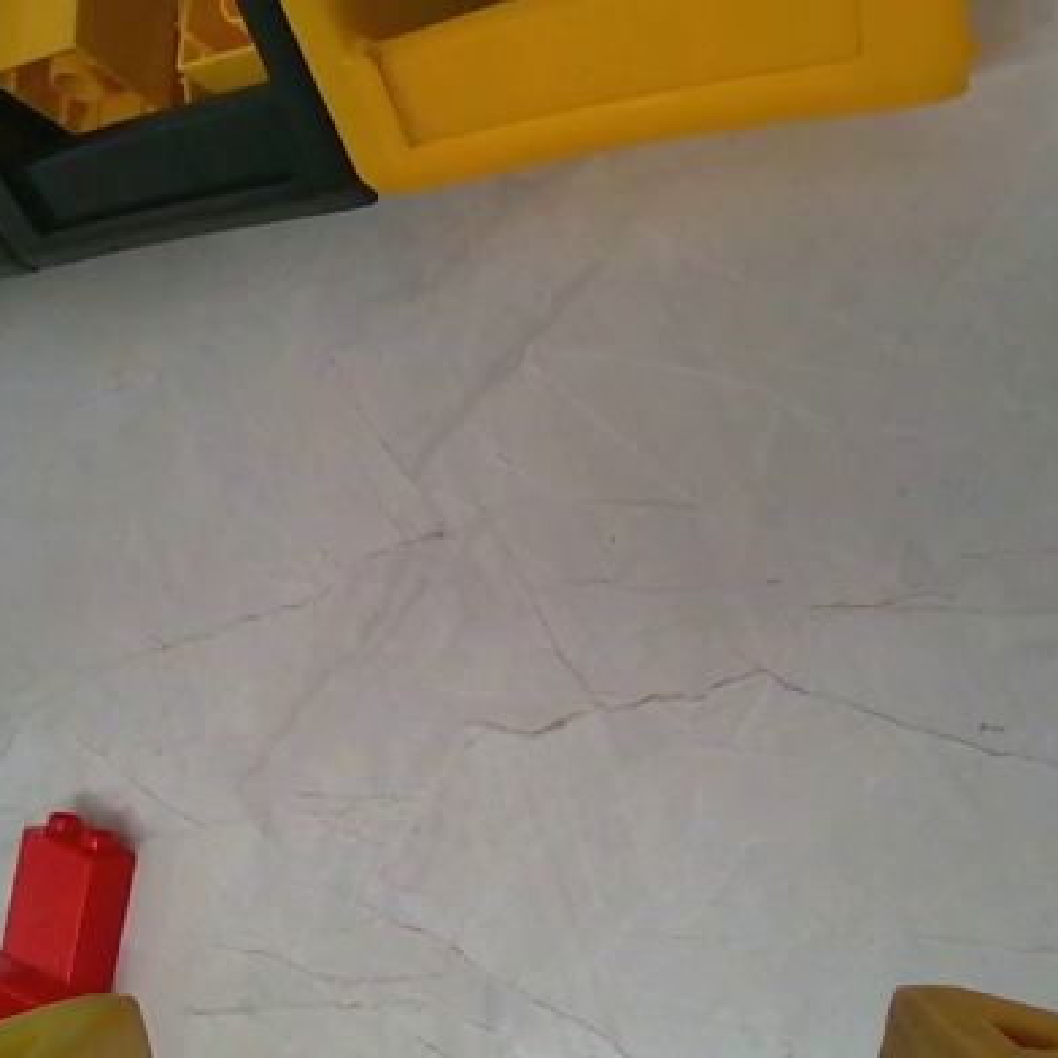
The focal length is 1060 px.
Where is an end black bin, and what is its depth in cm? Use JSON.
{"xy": [252, 155], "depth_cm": 23.5}
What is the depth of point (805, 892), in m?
0.20
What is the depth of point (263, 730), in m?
0.27
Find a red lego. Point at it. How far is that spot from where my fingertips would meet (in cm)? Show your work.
Where the fingertips would meet: at (511, 1051), depth ≈ 9.3 cm
Red lego: at (71, 865), depth ≈ 28.8 cm
Ahead = object depth - fingertip depth = 28.8 - 9.3 = 19.5 cm
Right of the fingertips ≈ -11.7 cm
Down from the fingertips ≈ 2.3 cm
Distance = √(ahead² + right² + down²) = √(19.5² + (-11.7)² + 2.3²) = 22.9 cm
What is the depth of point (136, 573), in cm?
30.4
